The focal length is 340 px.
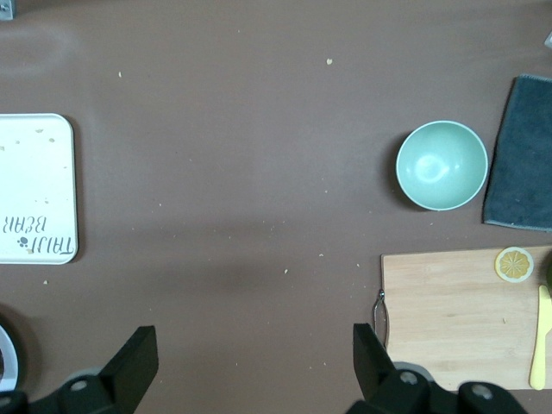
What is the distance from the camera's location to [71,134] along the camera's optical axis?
1.890 ft

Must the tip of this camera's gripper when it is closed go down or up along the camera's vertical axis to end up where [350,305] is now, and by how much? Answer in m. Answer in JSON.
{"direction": "down", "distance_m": 0.108}

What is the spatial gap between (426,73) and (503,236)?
29.7 cm

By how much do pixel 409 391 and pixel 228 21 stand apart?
23.54 inches

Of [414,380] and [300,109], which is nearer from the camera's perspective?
[414,380]

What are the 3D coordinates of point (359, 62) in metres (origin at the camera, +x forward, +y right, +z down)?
(0.545, 0.133, -0.239)

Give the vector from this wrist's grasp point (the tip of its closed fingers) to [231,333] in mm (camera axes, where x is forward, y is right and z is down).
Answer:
(426, -72, 162)

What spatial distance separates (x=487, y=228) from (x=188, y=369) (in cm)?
57.3

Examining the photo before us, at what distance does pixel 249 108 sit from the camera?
1.843 feet

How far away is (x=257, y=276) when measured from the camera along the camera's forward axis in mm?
579

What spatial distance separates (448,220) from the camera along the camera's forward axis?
552 mm

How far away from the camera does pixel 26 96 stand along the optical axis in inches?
23.09

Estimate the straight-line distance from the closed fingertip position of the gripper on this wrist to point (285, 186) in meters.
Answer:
0.414

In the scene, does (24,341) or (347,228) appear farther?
(24,341)

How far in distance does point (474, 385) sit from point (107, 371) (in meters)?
0.119

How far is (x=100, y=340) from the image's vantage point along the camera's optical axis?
607mm

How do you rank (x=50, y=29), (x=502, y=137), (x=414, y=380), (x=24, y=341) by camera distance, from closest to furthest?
(x=414, y=380) → (x=502, y=137) → (x=50, y=29) → (x=24, y=341)

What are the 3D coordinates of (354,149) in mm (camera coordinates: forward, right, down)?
(555, 128, -97)

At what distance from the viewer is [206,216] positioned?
57.9cm

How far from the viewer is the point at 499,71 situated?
1.744ft

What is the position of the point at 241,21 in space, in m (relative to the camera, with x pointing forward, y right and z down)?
(0.553, -0.060, -0.311)

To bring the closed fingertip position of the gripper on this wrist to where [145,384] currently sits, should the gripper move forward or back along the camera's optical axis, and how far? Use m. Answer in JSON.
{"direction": "back", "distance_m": 0.027}

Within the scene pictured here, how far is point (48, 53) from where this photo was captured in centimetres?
57.9

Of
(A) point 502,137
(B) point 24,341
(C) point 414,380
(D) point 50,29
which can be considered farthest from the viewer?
(B) point 24,341

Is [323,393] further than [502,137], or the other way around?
[323,393]

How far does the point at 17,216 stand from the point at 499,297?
84.5cm

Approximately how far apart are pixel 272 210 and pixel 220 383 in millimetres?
327
